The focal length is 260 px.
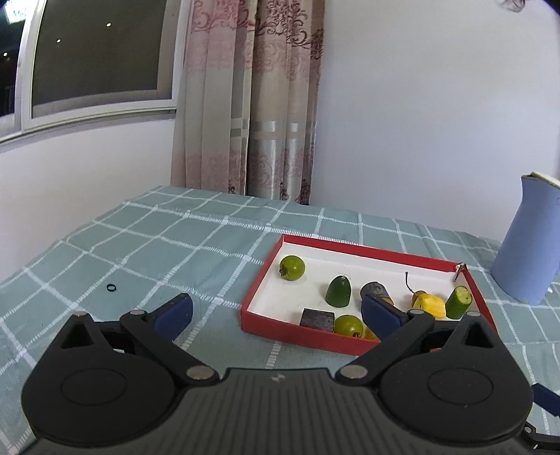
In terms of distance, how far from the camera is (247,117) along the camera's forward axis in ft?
2.708

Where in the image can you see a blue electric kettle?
[525,245]

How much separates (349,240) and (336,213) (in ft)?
0.427

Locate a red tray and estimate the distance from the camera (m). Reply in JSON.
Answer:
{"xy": [270, 333], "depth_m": 0.265}

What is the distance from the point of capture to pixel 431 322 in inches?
3.12

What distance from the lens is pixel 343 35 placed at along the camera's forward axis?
977 millimetres

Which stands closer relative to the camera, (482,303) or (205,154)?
(482,303)

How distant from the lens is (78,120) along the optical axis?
0.582 metres

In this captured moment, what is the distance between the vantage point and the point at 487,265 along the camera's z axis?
427 mm

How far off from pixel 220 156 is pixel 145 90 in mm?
386

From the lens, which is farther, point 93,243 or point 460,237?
point 460,237

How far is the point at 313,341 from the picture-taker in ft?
0.828

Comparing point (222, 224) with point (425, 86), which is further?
point (425, 86)

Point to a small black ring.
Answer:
(111, 288)

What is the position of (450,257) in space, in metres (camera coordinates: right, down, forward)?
(0.352, 0.050, 0.449)

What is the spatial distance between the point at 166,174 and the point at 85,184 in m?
0.318

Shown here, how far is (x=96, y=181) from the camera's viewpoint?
2.343 feet

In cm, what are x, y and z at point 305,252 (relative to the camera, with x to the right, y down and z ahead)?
(4.5, 3.1, 41.8)

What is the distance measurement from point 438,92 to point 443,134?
0.199 metres

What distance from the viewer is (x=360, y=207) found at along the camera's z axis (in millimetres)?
1280

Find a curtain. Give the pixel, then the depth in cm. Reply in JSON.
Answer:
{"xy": [252, 105], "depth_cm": 84.2}
